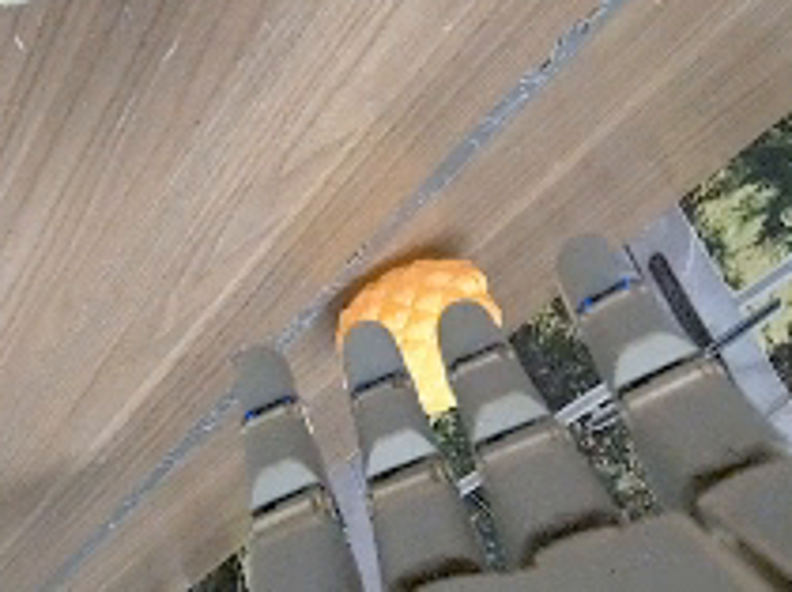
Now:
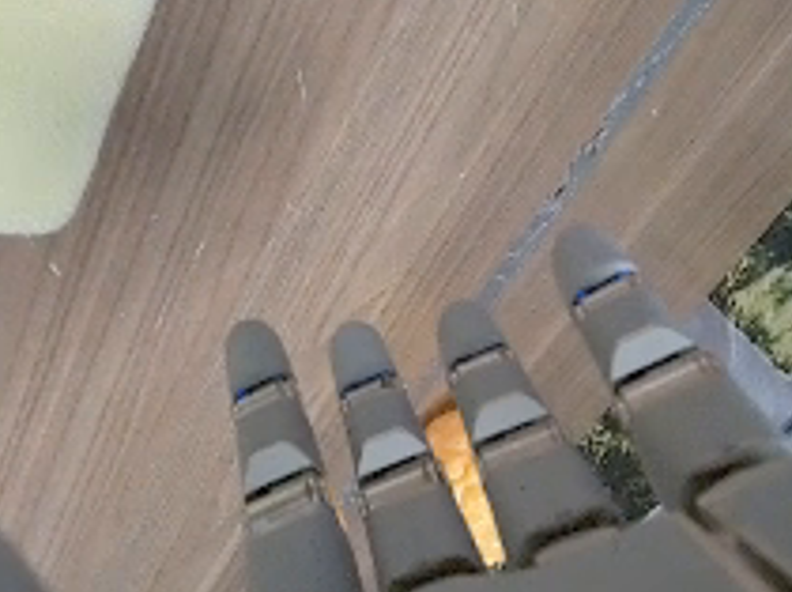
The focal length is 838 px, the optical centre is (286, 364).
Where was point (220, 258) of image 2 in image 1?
[190, 65]
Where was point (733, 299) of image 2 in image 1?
[702, 209]
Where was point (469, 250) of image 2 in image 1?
[445, 107]
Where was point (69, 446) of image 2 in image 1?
[22, 227]
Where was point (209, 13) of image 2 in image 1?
out of view
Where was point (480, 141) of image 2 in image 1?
out of view
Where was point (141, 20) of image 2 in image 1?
out of view
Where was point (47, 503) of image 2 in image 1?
out of view
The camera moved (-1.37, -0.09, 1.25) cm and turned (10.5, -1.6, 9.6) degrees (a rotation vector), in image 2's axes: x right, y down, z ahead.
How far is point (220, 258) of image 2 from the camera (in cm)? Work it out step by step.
Same point in image 1: (190, 65)
Lens distortion: small, but non-square pixels can throw off triangulation
Estimated depth ≈ 30.8 cm
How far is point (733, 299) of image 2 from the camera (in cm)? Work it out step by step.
Same point in image 1: (702, 209)
Lens distortion: small, but non-square pixels can throw off triangulation
Estimated depth ≈ 58.9 cm
